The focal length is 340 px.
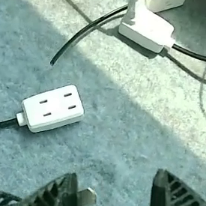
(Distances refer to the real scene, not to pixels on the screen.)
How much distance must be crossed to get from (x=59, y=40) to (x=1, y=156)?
0.413 feet

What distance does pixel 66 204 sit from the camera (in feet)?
0.355

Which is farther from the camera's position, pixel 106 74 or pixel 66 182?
pixel 106 74

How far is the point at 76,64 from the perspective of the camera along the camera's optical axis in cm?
33.0

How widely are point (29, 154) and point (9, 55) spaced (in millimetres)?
97

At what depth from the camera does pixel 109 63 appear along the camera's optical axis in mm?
337

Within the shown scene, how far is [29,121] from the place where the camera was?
282 mm

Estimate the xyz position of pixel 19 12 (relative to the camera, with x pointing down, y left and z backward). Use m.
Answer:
(-0.090, 0.082, -0.339)

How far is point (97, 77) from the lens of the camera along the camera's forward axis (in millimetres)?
329

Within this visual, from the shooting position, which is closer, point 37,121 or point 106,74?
point 37,121

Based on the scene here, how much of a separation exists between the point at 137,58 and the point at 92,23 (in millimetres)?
58

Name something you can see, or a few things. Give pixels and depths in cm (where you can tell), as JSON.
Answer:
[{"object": "pale sunlit band", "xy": [168, 122]}, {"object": "white outlet socket", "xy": [50, 108], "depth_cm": 28.9}]

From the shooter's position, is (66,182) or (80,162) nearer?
(66,182)

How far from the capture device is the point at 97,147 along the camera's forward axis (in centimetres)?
30.4

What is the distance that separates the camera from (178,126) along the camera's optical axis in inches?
12.84

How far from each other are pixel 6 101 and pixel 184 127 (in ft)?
0.556

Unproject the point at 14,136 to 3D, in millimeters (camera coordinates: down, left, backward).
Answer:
(30, 77, -295)

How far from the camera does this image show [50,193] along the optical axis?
10.8cm
